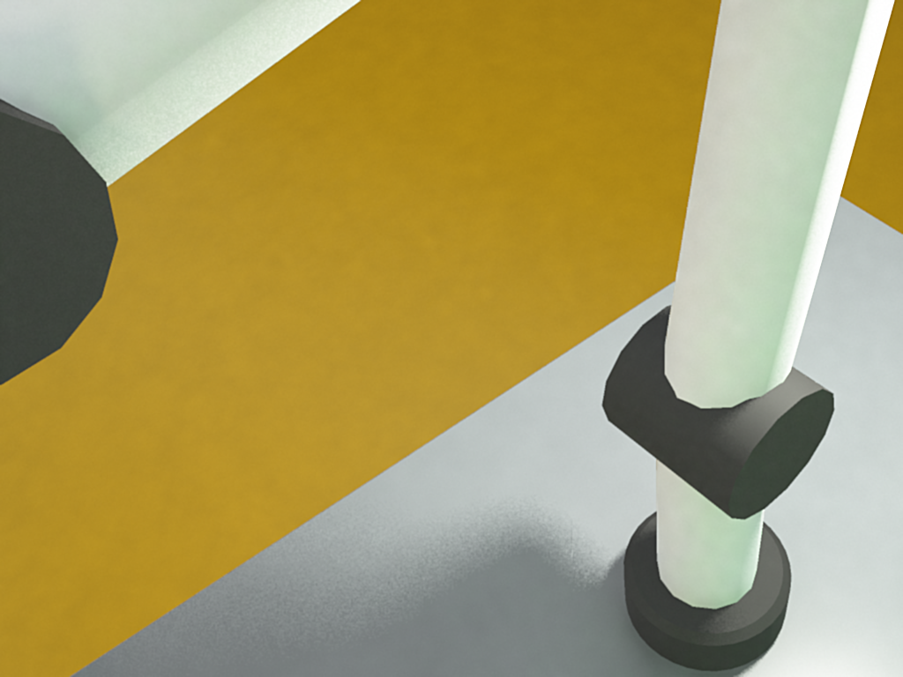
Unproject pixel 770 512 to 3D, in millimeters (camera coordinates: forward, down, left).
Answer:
(544, 89, -164)

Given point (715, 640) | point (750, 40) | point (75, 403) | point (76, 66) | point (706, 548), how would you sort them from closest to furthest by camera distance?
1. point (76, 66)
2. point (750, 40)
3. point (706, 548)
4. point (715, 640)
5. point (75, 403)

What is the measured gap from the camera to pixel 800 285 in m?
0.338

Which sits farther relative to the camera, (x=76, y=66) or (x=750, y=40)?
(x=750, y=40)

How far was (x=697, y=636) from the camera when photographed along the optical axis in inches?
18.57

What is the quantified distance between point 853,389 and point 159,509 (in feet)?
3.959

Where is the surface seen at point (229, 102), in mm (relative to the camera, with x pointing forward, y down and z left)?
(2239, -499, 469)

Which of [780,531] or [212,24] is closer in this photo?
[212,24]

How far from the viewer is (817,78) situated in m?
0.284

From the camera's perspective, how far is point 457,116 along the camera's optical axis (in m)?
2.089

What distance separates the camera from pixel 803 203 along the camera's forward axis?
12.30 inches

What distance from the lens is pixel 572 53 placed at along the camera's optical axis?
7.119 feet

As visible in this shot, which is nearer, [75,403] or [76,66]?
[76,66]

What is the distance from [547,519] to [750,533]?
0.143 m

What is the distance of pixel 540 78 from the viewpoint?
212.9 cm

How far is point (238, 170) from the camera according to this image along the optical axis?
208.1cm

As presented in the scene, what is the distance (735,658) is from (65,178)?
392 mm

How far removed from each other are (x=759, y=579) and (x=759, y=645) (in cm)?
3.0

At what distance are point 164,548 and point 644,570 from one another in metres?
1.163

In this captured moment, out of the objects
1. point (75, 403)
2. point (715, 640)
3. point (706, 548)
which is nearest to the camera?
point (706, 548)

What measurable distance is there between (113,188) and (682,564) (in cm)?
186.1

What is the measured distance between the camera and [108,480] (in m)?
1.622

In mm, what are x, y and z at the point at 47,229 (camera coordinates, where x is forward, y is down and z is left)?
(195, -20, 74)
